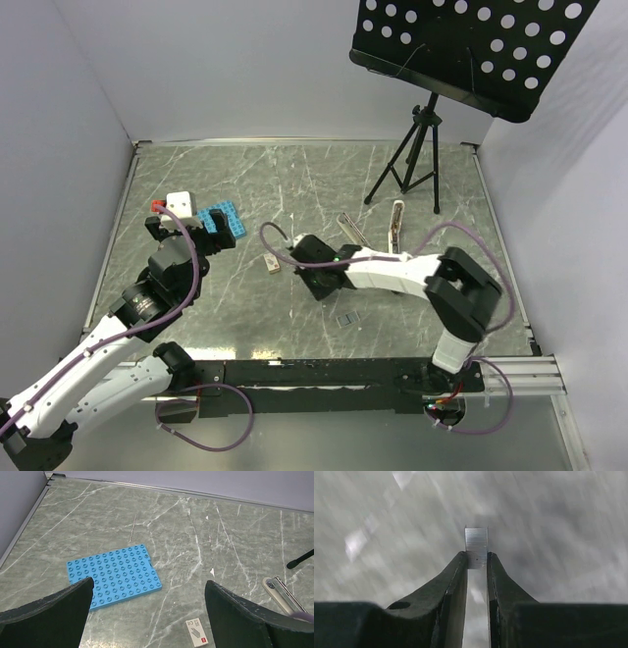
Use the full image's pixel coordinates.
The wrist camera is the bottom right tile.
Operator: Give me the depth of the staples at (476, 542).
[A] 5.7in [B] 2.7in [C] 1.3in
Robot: [A]
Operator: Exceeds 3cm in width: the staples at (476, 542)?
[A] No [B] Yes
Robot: [A]
